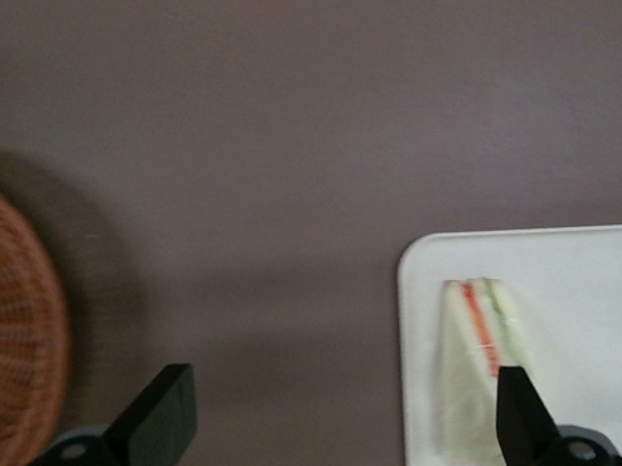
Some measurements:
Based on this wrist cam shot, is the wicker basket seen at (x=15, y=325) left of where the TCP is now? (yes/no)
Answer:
Yes
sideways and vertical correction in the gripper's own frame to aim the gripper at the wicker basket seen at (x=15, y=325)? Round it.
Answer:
Left: 28 centimeters, down: 8 centimeters.
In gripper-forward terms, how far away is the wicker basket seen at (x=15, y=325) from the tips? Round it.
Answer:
Approximately 23 centimeters.
